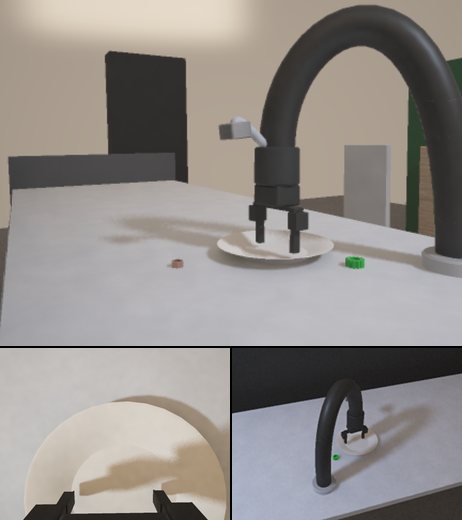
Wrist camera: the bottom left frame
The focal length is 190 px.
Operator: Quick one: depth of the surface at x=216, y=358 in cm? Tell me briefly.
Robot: The scene depth at the surface at x=216, y=358 is 17.4 cm.
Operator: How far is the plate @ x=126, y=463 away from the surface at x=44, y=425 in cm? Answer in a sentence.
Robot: The direct distance between the plate @ x=126, y=463 and the surface at x=44, y=425 works out to 8.8 cm.
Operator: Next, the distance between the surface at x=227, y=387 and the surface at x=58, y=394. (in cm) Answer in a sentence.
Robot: The straight-line distance between the surface at x=227, y=387 and the surface at x=58, y=394 is 15.9 cm.
